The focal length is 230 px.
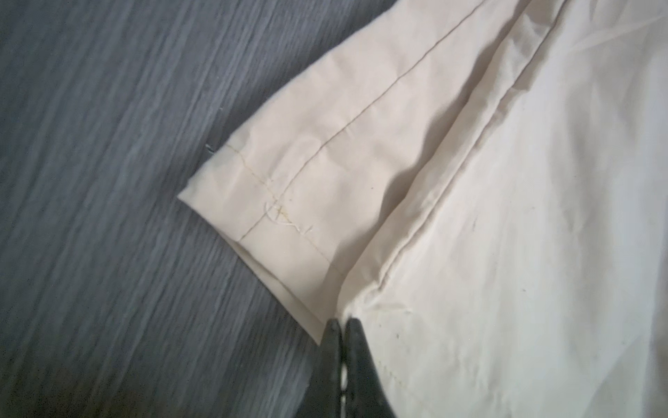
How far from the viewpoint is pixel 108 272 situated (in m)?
0.091

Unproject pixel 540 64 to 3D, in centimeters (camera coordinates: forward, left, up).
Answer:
(12.9, -11.0, 7.0)

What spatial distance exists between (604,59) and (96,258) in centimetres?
29.2

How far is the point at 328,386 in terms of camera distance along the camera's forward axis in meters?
0.062

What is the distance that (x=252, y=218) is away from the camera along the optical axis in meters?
0.100

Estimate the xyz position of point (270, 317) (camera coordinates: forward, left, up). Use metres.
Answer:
(0.107, 0.033, -0.050)

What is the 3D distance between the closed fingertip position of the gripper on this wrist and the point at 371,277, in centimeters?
2.6

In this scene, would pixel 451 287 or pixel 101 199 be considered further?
pixel 451 287

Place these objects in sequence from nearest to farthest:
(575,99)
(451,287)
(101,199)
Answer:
(101,199)
(451,287)
(575,99)

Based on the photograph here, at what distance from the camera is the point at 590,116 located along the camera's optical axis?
14.6cm

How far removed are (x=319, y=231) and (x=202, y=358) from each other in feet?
0.231

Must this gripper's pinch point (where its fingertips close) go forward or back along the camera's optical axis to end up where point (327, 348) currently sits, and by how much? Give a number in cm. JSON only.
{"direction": "back", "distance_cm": 1.9}

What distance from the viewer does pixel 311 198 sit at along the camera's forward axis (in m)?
0.105

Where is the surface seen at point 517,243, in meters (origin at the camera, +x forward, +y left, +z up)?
(0.125, -0.094, -0.021)

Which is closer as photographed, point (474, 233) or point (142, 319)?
point (142, 319)

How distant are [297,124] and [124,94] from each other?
70 mm

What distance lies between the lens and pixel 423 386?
0.112 metres

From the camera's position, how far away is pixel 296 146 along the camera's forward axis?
10.1 cm

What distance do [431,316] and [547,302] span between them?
2.89 inches

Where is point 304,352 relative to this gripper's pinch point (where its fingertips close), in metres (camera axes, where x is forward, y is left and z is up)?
(0.017, 0.017, -0.016)

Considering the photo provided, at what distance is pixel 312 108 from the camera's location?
103 millimetres

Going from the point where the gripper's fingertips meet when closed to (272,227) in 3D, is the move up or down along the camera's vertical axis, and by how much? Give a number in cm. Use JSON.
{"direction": "up", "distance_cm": 4.0}

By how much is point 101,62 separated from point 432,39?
146mm

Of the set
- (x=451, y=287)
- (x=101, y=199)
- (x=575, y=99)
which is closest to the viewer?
(x=101, y=199)

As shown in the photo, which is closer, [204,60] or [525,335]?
[204,60]

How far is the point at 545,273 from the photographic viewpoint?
130 millimetres

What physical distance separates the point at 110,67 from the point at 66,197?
0.165 ft
